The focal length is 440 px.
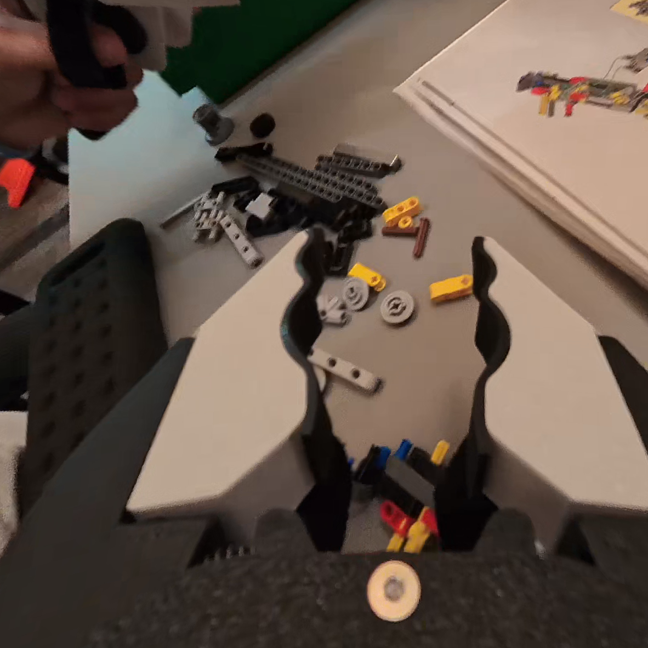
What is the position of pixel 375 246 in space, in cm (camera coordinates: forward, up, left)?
(26.0, 4.7, -3.3)

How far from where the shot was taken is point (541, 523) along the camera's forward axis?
0.064 metres

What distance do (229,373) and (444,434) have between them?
5.41 inches

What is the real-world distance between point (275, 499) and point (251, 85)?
416mm

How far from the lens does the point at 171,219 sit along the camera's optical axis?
14.57 inches

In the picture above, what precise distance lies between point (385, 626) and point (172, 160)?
1.411 ft

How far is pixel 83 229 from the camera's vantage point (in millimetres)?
438

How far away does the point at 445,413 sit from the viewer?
201 mm

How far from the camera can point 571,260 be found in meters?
0.194

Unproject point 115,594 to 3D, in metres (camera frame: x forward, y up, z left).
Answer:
(0.061, -0.032, 0.024)

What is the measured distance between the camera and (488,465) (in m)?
0.070

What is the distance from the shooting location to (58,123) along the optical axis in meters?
0.310

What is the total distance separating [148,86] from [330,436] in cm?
47.0

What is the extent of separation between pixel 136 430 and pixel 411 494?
0.134 metres

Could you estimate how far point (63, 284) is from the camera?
1.218 ft

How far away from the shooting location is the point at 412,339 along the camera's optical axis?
0.224 m

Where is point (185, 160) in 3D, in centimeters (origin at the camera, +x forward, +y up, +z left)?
(40.5, 14.5, 11.7)
